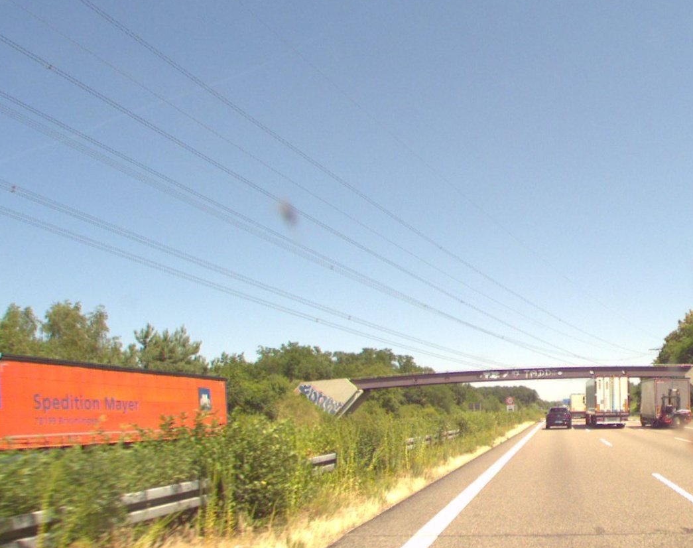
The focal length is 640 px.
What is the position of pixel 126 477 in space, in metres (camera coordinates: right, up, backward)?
(-1.95, -1.89, -6.65)

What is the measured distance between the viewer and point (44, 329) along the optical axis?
89.1 metres

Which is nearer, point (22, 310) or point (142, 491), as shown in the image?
point (142, 491)

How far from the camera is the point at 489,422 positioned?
32411 mm

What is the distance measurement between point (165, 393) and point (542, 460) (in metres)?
18.1

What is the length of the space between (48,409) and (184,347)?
30198 millimetres

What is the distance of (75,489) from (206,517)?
6.62 ft

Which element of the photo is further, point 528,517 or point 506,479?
point 506,479

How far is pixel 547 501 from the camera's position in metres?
9.50

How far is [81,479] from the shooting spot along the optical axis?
21.1ft

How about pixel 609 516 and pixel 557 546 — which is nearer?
pixel 557 546

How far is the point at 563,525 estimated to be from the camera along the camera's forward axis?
7436 mm

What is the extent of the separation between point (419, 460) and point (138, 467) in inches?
322

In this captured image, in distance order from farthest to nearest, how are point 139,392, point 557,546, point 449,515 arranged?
point 139,392
point 449,515
point 557,546

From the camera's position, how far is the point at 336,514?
30.5 feet

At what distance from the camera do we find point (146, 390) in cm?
2919

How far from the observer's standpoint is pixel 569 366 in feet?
244

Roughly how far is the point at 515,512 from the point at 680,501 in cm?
273

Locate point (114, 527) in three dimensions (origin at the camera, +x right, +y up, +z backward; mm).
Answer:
(-1997, -2273, -6381)

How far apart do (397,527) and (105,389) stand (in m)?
20.9

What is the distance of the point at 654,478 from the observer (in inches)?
469

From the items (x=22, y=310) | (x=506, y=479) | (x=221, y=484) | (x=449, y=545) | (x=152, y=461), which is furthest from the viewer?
(x=22, y=310)

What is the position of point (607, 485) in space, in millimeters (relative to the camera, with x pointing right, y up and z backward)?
(4855, -3856, -11123)
